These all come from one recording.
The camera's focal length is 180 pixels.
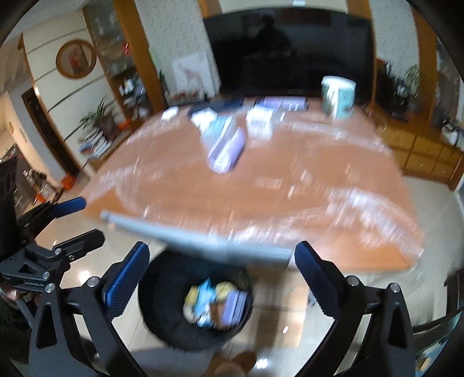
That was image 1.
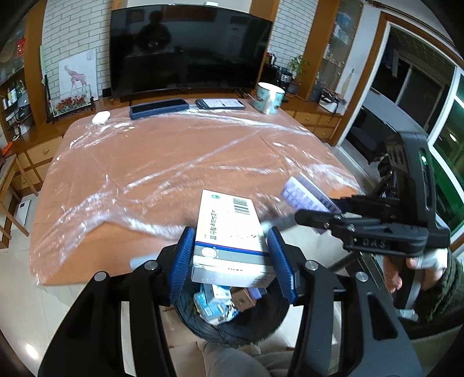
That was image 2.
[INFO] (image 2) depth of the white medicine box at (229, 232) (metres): 0.117
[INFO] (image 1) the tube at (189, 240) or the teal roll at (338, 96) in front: tube
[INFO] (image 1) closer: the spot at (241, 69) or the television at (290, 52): television at (290, 52)
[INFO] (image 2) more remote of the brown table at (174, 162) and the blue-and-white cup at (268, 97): blue-and-white cup
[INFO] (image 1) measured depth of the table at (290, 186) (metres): 0.244
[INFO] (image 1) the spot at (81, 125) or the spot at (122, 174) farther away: spot at (81, 125)
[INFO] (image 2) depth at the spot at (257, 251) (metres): 0.107
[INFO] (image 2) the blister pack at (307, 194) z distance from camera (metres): 0.169
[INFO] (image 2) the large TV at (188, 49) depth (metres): 0.969
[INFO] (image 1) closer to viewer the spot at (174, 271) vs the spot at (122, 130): spot at (174, 271)
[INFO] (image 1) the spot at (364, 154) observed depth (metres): 0.254
